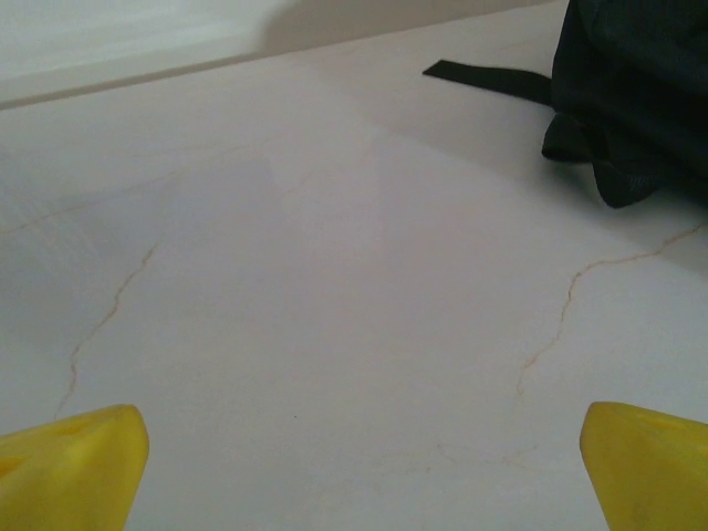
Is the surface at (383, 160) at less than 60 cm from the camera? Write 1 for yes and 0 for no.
1
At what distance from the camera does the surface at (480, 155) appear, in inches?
9.9 in
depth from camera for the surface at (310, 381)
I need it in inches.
6.7 in
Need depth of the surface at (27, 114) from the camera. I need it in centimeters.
37.4 cm
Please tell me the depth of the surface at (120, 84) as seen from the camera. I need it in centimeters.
40.9 cm
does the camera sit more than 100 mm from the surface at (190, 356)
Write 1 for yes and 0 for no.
1
